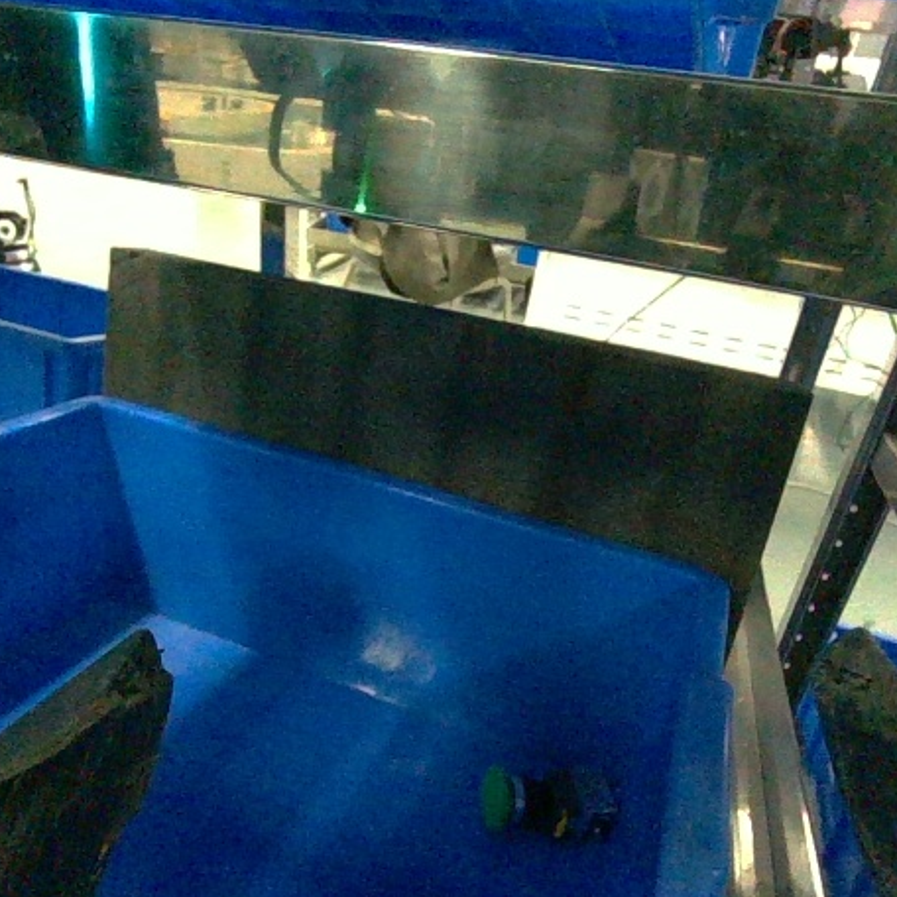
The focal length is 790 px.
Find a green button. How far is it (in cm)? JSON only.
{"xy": [538, 801], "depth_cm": 47.1}
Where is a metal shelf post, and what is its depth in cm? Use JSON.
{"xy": [862, 528], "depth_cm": 85.9}
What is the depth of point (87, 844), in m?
0.084
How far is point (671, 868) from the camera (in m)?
0.259
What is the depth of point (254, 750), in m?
0.513
